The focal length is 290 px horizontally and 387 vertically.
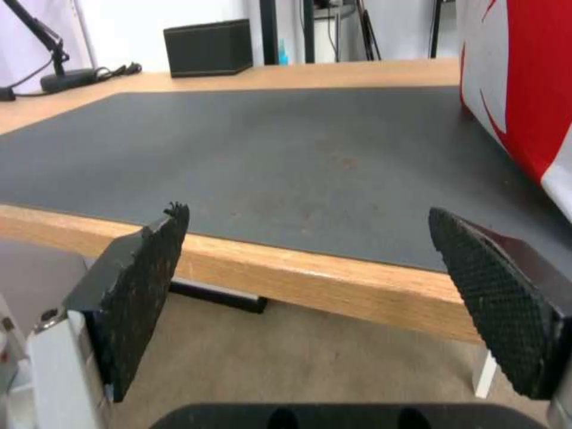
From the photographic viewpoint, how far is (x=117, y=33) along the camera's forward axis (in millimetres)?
987

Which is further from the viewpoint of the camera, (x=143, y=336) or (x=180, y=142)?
(x=180, y=142)

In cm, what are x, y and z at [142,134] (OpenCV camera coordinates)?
(-23.7, -9.5, 47.5)

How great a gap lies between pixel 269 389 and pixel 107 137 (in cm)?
80.8

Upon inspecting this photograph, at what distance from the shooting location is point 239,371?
3.531ft

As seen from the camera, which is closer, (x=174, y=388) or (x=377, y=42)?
(x=174, y=388)

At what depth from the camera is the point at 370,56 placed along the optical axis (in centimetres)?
274.7

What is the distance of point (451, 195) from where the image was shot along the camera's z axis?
26.6 cm

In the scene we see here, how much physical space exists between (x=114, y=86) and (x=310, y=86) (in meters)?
0.596

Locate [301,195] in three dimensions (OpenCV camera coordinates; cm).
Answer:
(1.4, -1.3, 29.3)

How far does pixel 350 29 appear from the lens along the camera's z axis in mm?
2381

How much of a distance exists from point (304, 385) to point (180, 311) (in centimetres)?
63.8

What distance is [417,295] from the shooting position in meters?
0.201

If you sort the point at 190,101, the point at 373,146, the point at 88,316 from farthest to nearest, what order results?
the point at 190,101, the point at 373,146, the point at 88,316

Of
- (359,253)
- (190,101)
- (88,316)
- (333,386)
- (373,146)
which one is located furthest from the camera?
(333,386)

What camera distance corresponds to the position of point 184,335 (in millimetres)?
1227

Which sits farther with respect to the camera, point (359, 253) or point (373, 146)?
point (373, 146)

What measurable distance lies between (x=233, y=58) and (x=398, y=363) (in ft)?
3.025

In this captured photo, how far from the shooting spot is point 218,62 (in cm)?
77.2

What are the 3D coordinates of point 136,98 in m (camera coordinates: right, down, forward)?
(-0.348, -0.197, 0.672)

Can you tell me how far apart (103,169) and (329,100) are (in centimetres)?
35.4

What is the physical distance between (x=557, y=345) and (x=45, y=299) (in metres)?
1.477

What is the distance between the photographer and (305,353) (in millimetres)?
1093
